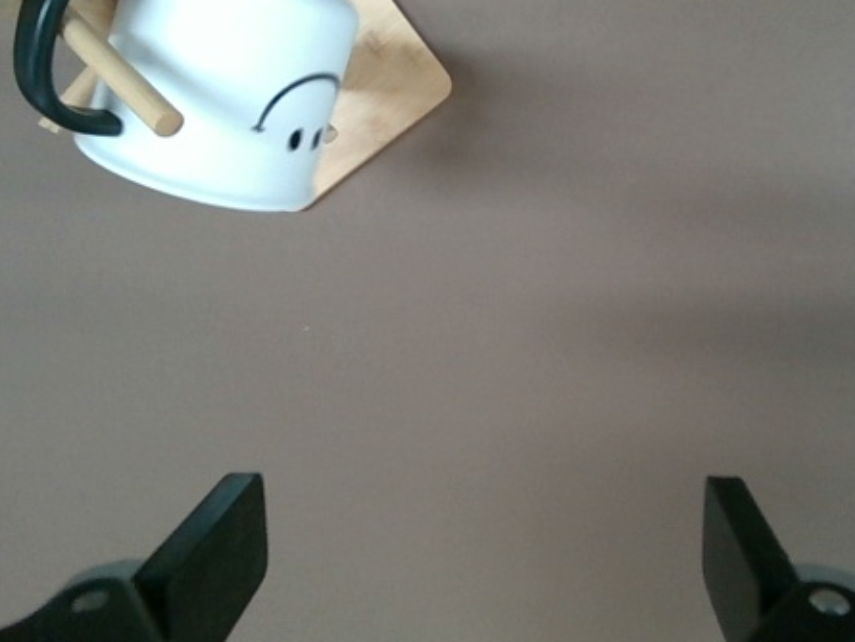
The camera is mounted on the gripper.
1. How much should the end effector move right or left, up or down, and forward or back to get to the cup located at 229,83? Report lengths in cm.
left by 10.0cm / up by 10.8cm / forward by 11.6cm
